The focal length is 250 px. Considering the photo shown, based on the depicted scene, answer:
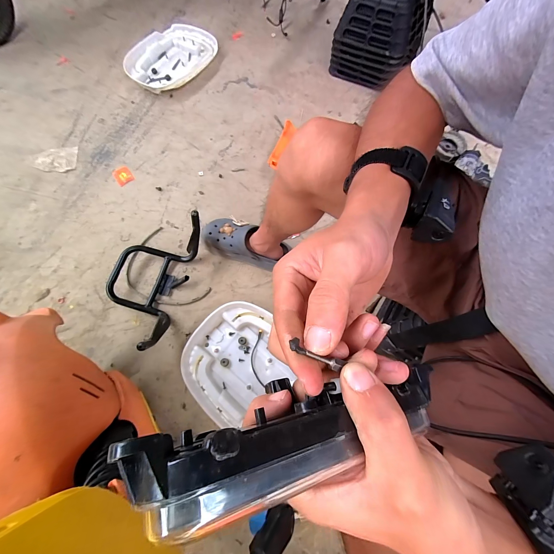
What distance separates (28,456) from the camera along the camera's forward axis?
26.9 cm

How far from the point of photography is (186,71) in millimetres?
955

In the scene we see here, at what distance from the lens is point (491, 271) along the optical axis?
9.90 inches

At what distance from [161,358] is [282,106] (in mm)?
942

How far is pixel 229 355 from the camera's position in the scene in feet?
2.096

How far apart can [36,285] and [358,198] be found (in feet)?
3.028

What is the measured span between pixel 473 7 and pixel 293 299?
66.64 inches

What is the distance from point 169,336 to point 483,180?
3.319 feet

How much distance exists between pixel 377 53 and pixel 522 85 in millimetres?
860

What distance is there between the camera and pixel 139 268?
72.4cm

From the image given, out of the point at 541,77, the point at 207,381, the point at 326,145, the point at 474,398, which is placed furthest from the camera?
the point at 207,381

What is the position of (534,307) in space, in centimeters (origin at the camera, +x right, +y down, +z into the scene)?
(24.2, 2.9, 23.5)

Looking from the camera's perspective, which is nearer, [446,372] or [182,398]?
[446,372]

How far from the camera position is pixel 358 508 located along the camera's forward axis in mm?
122

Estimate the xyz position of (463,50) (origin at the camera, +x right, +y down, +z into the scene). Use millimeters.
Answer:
(161, -195, 215)

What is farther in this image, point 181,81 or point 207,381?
point 181,81

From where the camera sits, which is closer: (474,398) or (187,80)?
(474,398)

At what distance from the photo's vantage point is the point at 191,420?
0.606 m

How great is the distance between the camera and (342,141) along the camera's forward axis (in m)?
0.289

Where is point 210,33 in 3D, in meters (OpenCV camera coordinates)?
(-0.275, -1.008, 1.036)

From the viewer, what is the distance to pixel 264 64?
973 millimetres

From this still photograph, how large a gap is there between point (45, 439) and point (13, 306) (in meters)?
0.638

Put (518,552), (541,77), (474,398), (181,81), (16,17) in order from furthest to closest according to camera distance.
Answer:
(16,17) → (181,81) → (474,398) → (541,77) → (518,552)
